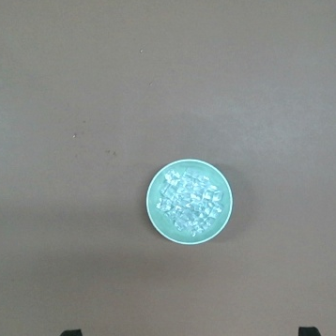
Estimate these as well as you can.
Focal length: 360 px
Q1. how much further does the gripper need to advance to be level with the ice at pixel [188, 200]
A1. 44.0 cm

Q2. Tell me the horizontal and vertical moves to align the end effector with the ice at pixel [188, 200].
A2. Left by 2.9 cm, up by 1.2 cm

